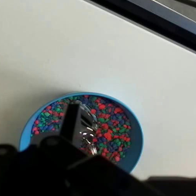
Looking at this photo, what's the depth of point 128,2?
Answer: 0.431 m
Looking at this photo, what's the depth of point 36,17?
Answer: 0.375 m
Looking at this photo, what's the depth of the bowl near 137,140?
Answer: 0.418 m
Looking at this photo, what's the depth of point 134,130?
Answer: 0.415 m
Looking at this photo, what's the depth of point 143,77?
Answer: 0.436 m
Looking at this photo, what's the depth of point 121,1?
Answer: 0.428 m
